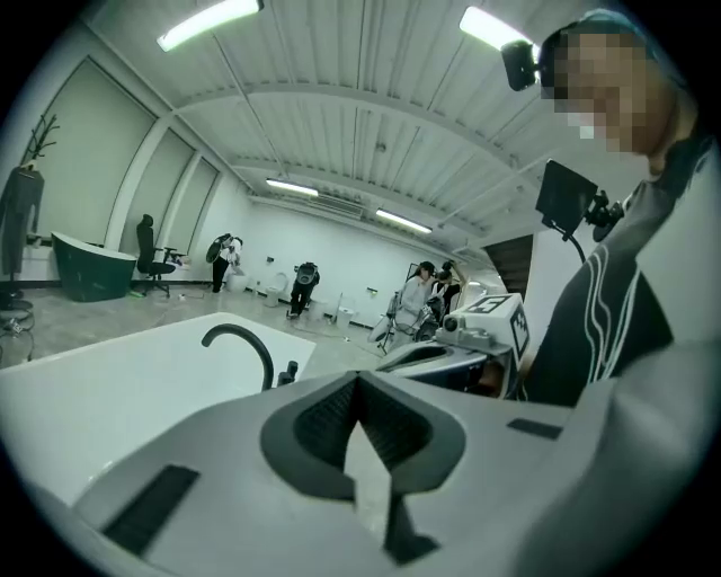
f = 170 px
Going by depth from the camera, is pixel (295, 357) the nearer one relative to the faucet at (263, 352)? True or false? False.
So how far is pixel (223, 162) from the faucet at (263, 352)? 14.3 ft.
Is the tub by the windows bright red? No, it's dark green.
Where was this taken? It was taken in a large white room with bathroom fixtures and several people working.
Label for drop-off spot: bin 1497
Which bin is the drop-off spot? The drop-off spot is bin 1497.
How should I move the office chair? Roll it on its wheels.
